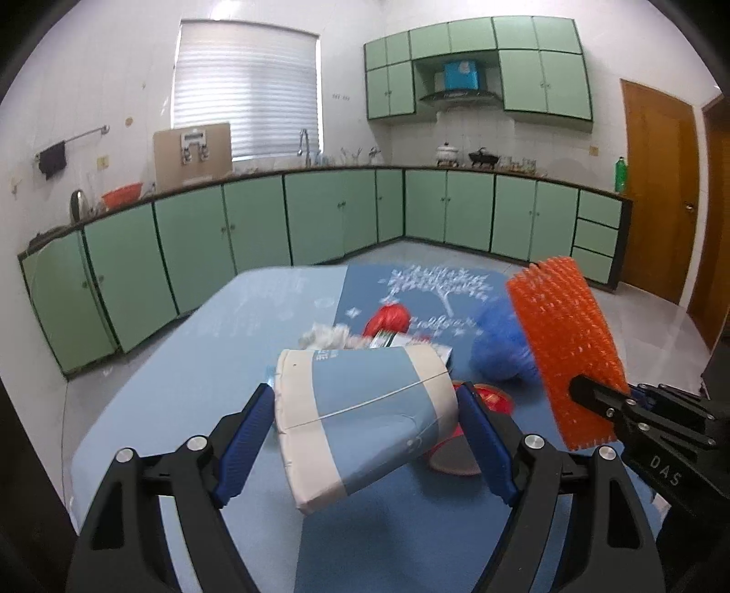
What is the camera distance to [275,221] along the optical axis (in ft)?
5.637

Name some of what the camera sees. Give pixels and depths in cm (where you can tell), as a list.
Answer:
- blue-and-white paper cup [365,410]: 10.9 cm
- net [566,337]
- blue table [182,388]: 27.3 cm

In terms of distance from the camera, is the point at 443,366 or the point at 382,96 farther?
the point at 382,96

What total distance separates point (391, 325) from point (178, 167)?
5.798ft

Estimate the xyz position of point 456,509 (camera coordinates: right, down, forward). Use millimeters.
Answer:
(66, 145, 158)

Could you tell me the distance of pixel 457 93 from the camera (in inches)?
71.40

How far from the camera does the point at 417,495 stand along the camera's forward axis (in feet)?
0.569

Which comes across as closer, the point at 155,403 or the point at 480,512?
the point at 480,512

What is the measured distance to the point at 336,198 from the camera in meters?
2.010

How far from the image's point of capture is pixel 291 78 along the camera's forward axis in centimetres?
179.5

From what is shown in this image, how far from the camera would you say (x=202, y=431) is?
0.222 metres

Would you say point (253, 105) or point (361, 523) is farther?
point (253, 105)

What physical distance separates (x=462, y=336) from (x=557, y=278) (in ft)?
0.688

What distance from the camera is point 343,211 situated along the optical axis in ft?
6.887

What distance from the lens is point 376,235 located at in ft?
8.123

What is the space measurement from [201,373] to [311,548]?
0.247 m

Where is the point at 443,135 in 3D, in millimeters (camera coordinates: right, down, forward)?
(834, -1885, 2491)
